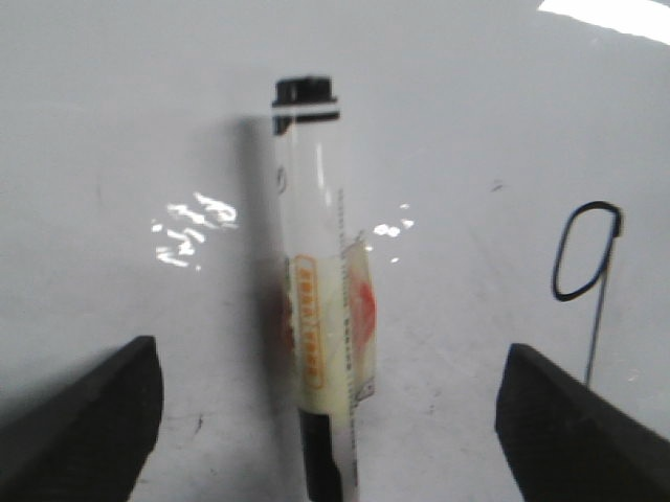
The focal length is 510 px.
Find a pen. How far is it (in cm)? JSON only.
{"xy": [306, 110], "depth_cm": 11.2}
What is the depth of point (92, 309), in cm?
12.1
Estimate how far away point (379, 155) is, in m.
0.150
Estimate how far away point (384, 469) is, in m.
0.175
